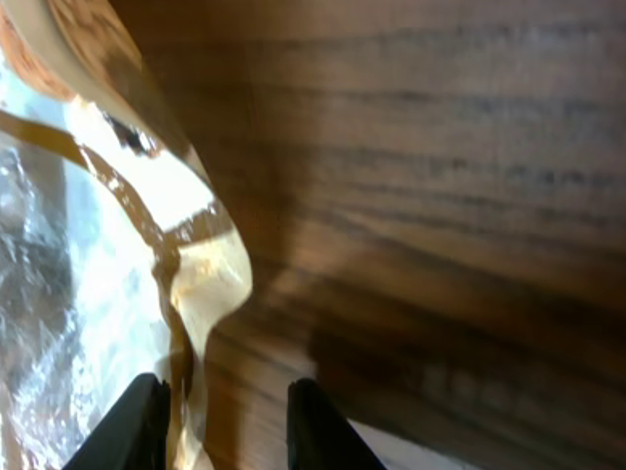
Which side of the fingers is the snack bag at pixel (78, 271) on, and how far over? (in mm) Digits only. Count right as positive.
-28

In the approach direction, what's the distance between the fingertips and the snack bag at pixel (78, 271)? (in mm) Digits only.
6

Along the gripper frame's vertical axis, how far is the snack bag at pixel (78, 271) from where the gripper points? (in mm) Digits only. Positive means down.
-24

